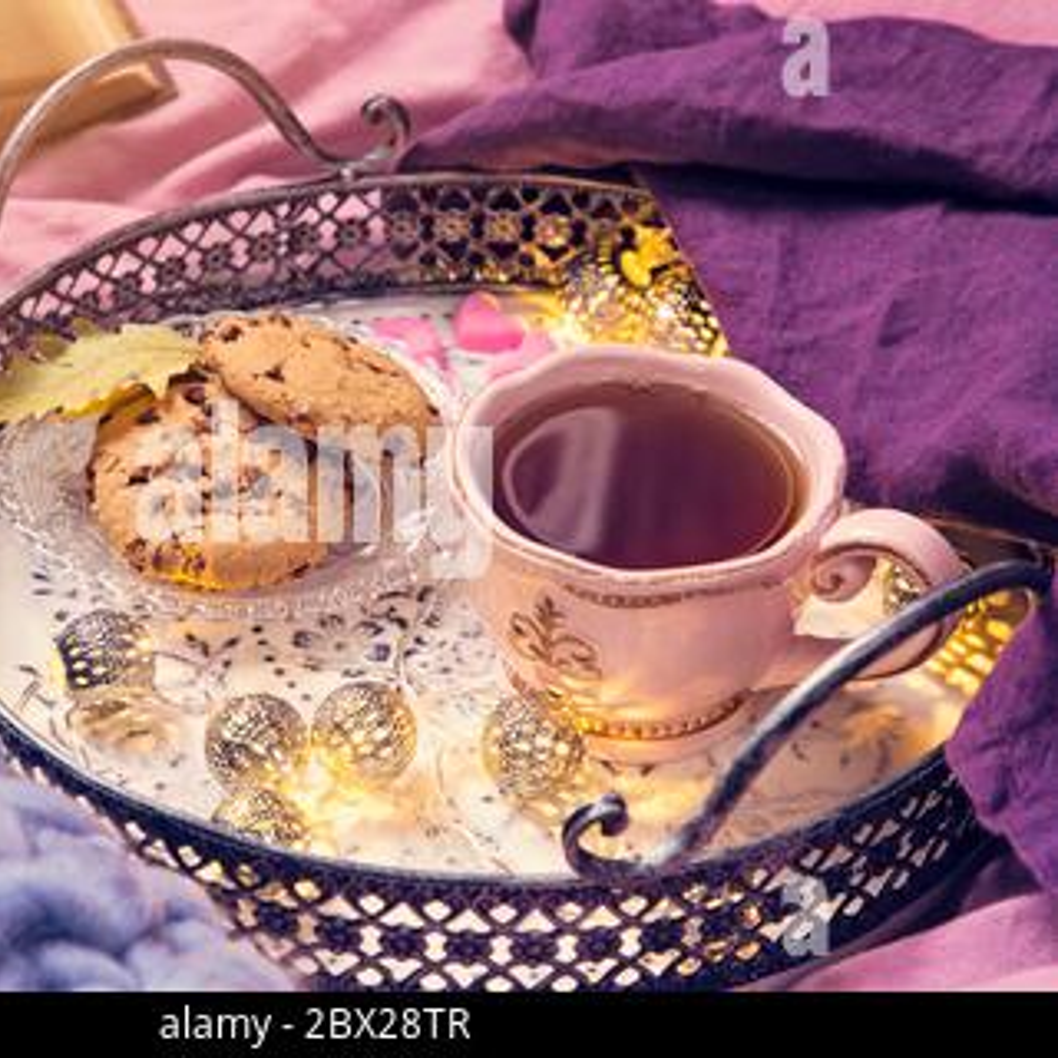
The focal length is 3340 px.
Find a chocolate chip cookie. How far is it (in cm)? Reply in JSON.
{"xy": [209, 490], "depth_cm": 89.2}
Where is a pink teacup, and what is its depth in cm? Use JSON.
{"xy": [692, 613], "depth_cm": 81.4}
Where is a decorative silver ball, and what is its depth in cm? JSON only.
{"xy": [365, 732], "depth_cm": 83.8}
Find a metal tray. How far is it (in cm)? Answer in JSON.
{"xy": [444, 834], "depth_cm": 83.9}
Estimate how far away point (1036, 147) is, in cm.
96.2
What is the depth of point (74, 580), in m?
0.91
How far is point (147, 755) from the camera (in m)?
0.86
